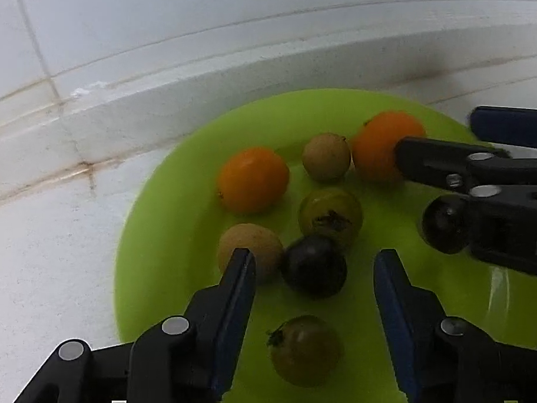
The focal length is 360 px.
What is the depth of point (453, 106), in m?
0.257
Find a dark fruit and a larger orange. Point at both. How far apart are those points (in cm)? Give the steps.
Dark fruit: pixel (313, 267), depth ≈ 13.7 cm
Larger orange: pixel (254, 177), depth ≈ 16.6 cm
Gap across the image ≈ 4.4 cm
Depth gap = 16.6 - 13.7 = 2.9 cm
Straight-line distance = sqrt(gap across the image^2 + depth gap^2) = sqrt(4.4^2 + 2.9^2) = 5.3 cm
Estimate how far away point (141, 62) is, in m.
0.184
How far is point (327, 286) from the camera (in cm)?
13.9
